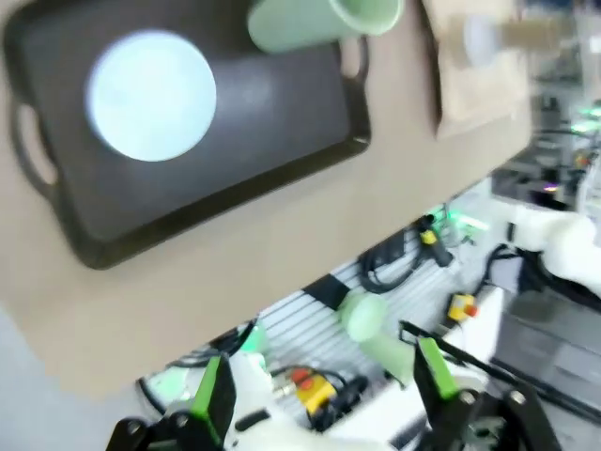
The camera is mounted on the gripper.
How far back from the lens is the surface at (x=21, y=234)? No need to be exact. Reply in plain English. Its depth is about 26 cm.
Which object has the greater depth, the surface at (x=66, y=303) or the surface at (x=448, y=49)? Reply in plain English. I'd go with the surface at (x=448, y=49).
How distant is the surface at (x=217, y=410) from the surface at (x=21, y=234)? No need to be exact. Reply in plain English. They're about 29 cm apart.
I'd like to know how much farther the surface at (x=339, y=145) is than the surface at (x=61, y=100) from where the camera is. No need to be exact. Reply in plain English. It's 21 cm deeper.
